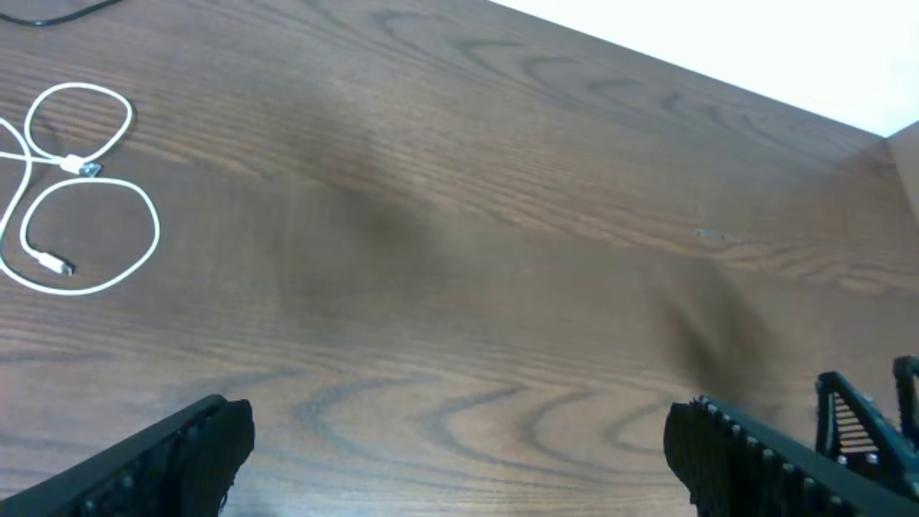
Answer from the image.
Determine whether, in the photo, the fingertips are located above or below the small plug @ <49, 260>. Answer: In the photo, the fingertips are below the small plug @ <49, 260>.
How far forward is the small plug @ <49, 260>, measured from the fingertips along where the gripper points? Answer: It's 25.7 cm.
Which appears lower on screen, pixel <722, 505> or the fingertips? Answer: In the frame, pixel <722, 505> appears lower than the fingertips.
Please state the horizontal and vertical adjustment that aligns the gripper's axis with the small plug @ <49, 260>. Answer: You'd move 32.9 cm to the left and 9.0 cm down.
